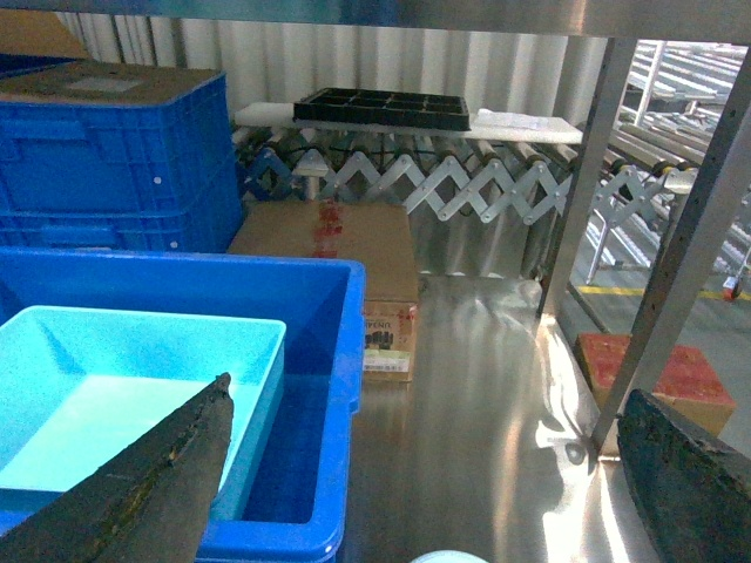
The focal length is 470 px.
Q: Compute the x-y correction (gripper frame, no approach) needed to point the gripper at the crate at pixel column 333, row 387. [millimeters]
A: It's 53 millimeters to the left and 189 millimeters down in the gripper's frame.
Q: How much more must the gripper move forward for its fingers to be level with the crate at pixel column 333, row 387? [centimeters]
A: Still 21.4 centimeters.
